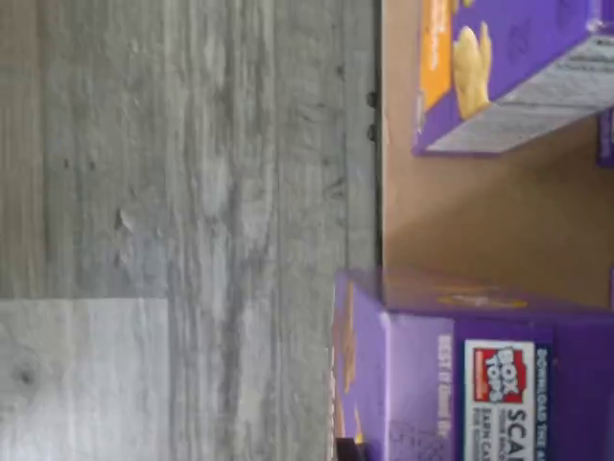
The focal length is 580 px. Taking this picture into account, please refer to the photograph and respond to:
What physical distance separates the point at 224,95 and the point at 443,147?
168mm

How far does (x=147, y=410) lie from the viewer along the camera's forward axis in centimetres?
39.5

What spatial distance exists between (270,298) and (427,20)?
203 mm

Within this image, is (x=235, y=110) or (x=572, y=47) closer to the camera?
(x=572, y=47)

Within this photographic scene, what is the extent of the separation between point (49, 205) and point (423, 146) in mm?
252

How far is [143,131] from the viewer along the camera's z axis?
392 millimetres

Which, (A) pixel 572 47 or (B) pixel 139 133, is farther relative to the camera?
(B) pixel 139 133

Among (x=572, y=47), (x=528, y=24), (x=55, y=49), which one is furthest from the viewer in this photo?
(x=55, y=49)

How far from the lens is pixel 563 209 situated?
331 mm

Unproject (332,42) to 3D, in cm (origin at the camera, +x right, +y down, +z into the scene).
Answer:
(1.2, -13.5, 39.7)

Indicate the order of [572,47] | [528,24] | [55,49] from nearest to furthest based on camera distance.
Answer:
[572,47], [528,24], [55,49]

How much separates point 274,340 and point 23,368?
0.555 ft

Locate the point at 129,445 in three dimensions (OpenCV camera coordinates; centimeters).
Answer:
(-12.6, 13.8, 39.5)

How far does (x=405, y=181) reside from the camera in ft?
1.090

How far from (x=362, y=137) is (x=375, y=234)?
0.068 meters

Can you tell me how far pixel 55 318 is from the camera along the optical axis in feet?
1.285

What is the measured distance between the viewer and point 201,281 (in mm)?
395

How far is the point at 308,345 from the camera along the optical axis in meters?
0.400

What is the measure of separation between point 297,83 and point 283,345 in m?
0.180

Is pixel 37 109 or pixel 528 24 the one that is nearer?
pixel 528 24

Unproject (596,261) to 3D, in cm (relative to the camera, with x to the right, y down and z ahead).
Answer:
(16.0, 1.2, 33.2)

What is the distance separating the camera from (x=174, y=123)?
1.289 ft

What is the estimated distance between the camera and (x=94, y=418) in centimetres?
39.4
